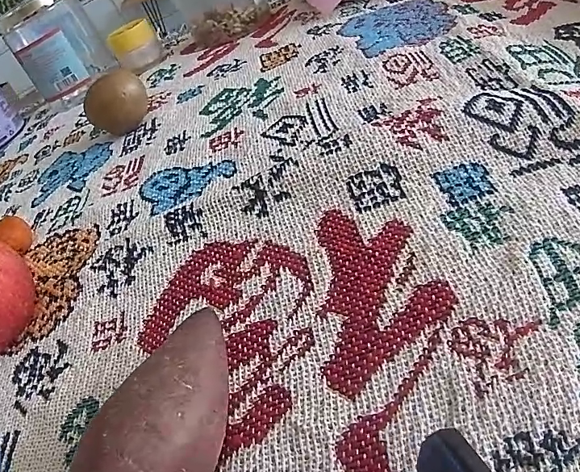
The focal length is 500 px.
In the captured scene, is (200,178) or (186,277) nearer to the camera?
(186,277)

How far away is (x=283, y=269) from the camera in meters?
0.198

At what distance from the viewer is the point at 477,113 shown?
216 millimetres

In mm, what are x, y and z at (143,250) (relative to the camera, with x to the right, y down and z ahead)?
(-71, 7, 233)

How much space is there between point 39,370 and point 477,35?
317 millimetres

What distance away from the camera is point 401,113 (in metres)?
0.230

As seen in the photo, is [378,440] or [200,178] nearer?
[378,440]

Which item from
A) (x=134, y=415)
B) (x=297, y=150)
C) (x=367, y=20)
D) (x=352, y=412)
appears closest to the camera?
(x=134, y=415)

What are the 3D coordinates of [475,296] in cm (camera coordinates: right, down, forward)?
(6.3, 1.9, 16.0)

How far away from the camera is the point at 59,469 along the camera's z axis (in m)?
0.156

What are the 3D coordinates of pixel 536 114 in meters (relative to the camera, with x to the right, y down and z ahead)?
(0.116, -0.058, 0.206)

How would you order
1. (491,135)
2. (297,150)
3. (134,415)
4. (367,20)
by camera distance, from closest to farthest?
(134,415)
(491,135)
(297,150)
(367,20)

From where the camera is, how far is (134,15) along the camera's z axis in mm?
2511

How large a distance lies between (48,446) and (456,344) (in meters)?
0.156

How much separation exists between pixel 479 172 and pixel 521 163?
0.021 meters

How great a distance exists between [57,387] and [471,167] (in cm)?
20.3

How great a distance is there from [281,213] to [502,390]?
0.125 m

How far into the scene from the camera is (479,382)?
136 millimetres

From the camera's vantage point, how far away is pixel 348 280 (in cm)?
18.4

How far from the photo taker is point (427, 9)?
355mm

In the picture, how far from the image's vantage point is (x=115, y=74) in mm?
343

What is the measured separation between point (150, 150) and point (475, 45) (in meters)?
0.222
